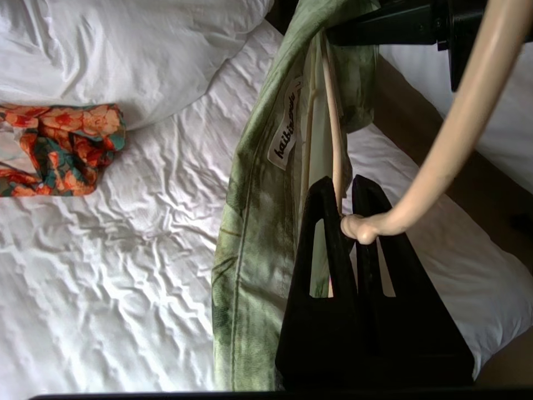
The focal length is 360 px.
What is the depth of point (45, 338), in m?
0.758
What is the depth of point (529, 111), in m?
1.177
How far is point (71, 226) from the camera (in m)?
0.879
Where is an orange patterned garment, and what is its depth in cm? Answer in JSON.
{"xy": [66, 138], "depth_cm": 87.7}
